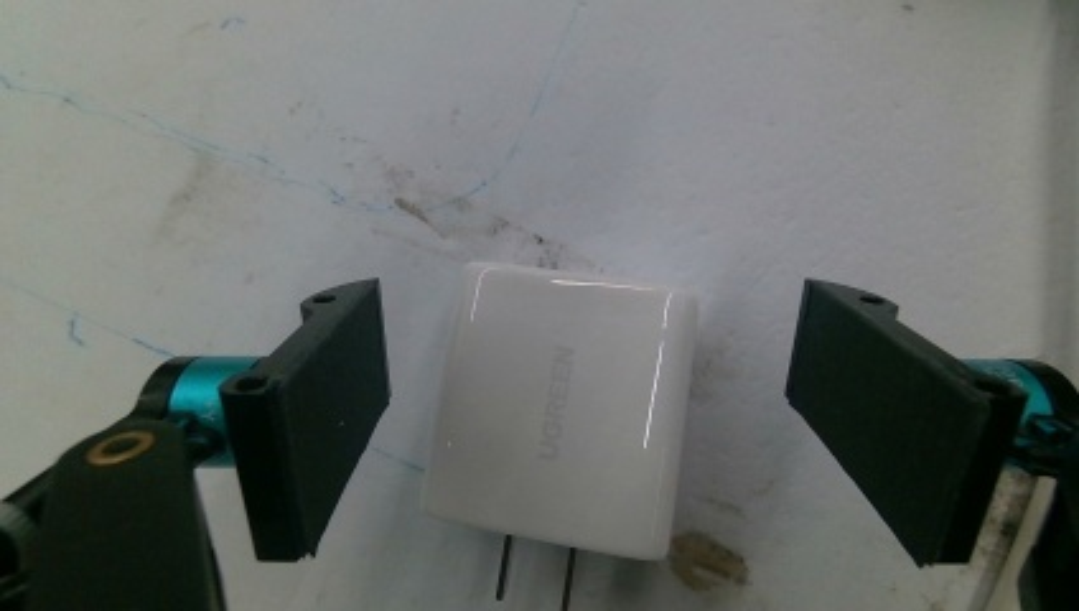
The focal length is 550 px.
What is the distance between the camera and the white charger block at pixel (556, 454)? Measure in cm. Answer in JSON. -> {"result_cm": 10.2}
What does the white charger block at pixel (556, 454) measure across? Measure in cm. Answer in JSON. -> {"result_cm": 4.5}
